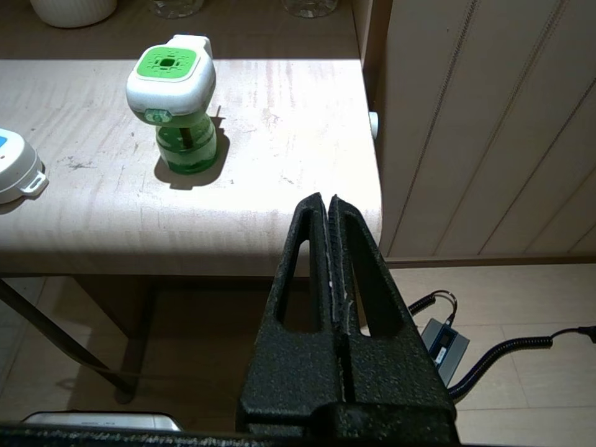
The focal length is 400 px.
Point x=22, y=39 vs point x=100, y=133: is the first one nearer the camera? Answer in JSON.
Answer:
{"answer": false}
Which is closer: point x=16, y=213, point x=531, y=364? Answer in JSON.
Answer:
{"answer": "point x=16, y=213"}
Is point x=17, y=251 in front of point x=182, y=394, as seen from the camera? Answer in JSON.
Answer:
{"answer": true}
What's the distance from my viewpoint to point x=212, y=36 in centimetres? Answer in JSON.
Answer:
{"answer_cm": 43.0}
